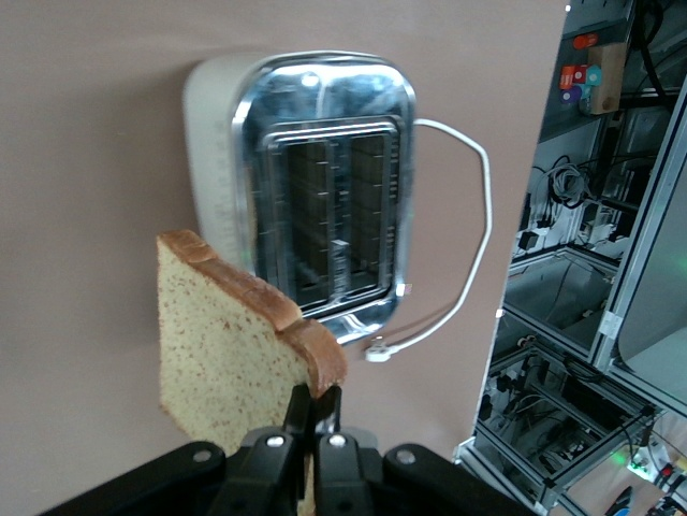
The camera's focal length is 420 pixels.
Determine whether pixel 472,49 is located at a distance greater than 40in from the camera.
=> No.
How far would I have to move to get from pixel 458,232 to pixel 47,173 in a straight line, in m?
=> 0.547
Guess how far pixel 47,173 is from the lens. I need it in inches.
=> 14.5
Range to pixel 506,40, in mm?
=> 572
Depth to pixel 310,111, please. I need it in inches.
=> 11.1
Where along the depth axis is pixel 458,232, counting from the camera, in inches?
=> 26.6
